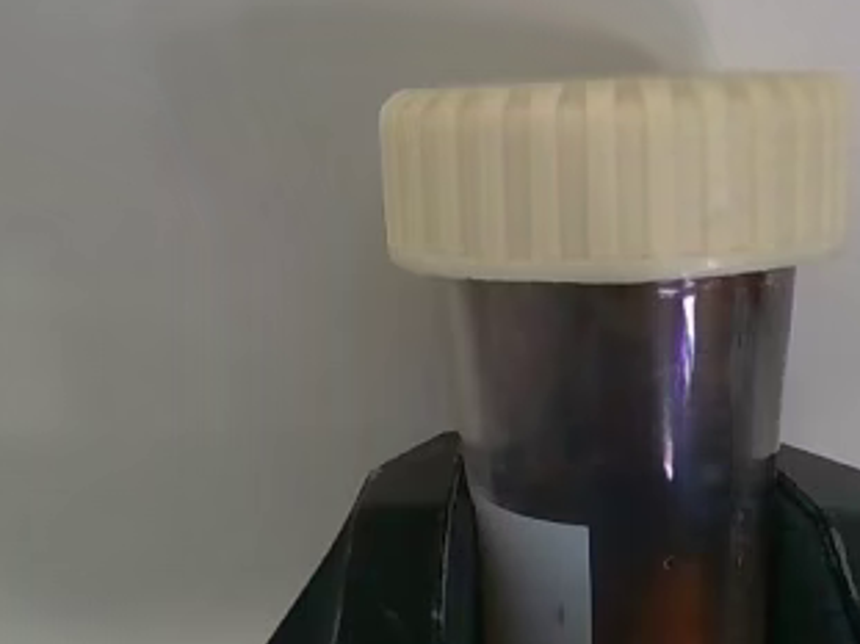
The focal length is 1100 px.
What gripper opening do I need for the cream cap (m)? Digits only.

0.013

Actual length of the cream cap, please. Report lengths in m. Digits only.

0.032

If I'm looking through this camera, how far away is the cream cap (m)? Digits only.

0.068

